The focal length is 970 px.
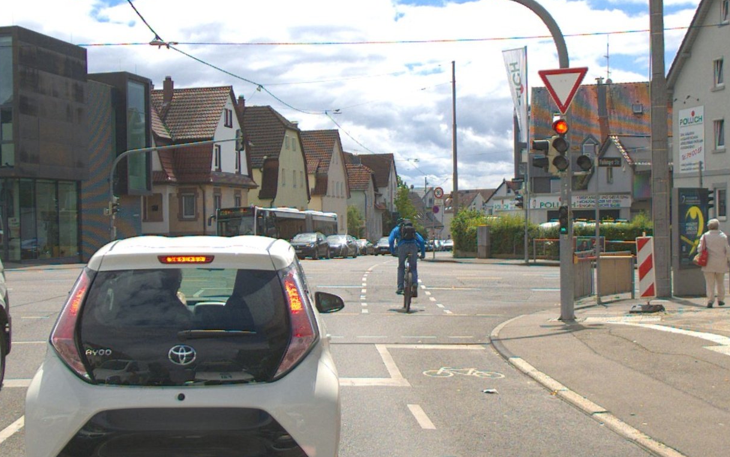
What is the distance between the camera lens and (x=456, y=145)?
2288 inches

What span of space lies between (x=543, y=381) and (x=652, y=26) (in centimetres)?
1561

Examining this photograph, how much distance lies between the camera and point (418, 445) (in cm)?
694

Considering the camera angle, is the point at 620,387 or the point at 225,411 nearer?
the point at 225,411

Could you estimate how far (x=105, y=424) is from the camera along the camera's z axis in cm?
459

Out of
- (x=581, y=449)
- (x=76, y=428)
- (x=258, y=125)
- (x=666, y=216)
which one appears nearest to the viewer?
(x=76, y=428)

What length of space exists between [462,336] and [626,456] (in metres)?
7.57

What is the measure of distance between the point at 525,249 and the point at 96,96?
74.3 feet

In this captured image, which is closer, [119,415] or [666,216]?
[119,415]

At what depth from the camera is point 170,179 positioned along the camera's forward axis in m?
60.0

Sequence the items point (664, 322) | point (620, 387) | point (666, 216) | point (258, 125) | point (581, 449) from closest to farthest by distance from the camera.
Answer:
point (581, 449) → point (620, 387) → point (664, 322) → point (666, 216) → point (258, 125)

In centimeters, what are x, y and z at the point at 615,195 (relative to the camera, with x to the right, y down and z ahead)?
(1411, -177, 5517)

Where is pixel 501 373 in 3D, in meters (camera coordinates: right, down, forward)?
(1.51, 1.53, 10.81)

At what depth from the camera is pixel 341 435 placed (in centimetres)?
481

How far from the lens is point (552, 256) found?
45.1 meters

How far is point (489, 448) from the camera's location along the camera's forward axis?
7.11 m

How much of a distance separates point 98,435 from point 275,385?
889mm

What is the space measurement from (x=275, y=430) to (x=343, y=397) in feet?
1.21

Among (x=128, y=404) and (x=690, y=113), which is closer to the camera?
(x=128, y=404)

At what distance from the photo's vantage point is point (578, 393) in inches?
366

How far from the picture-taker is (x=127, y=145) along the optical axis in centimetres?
5121

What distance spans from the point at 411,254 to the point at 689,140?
34131mm

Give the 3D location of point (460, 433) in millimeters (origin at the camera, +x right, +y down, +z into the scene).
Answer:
(741, 1503, 7509)
